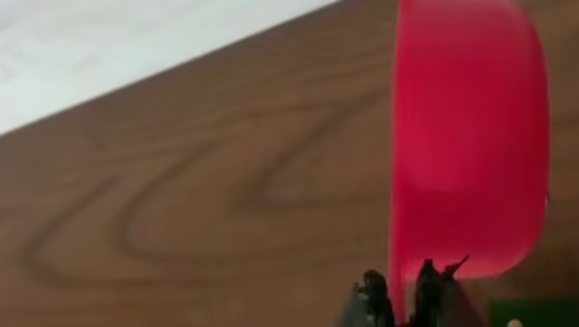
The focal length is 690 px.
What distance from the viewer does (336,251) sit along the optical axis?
0.385 meters

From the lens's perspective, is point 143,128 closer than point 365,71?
No

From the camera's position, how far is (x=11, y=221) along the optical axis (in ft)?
1.809

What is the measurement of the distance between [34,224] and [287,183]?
222mm

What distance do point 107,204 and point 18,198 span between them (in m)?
0.098

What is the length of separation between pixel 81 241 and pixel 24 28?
0.153 meters

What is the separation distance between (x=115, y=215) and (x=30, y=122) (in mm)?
130

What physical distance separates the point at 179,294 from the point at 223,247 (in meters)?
0.042

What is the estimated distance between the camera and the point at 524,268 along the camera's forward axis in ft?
1.058

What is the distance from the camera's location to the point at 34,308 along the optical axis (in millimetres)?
516

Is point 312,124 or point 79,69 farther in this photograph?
point 79,69

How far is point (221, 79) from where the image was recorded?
0.461 m

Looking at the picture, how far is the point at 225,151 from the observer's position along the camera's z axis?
1.462 feet

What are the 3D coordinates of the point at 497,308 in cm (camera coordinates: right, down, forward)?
(10.0, 6.9, 32.5)

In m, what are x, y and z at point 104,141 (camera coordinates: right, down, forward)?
(-0.129, -0.017, 0.513)

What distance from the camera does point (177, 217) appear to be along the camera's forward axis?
1.500ft

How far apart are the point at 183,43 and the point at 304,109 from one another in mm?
100

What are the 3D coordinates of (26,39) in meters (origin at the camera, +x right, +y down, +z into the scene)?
(-0.159, -0.077, 0.440)

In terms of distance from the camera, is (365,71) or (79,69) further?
(79,69)

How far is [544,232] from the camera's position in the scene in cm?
32.0

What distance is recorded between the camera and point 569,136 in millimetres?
322
